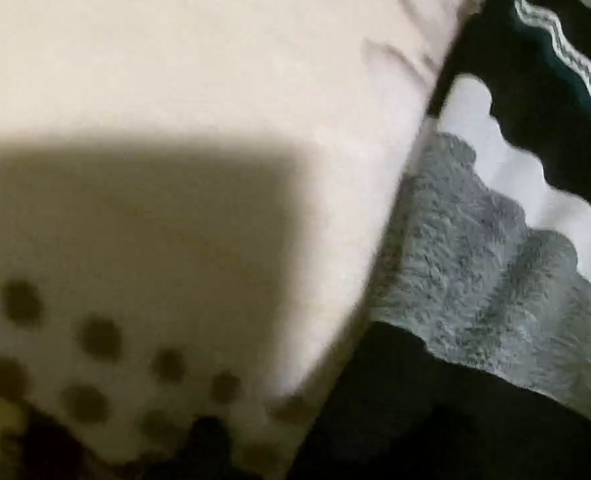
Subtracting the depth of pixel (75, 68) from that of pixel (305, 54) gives 34mm.
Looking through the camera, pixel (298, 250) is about 115mm away.
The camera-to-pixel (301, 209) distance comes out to 117mm.
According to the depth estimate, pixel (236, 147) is 111mm from the camera.
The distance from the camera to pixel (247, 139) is 113mm.
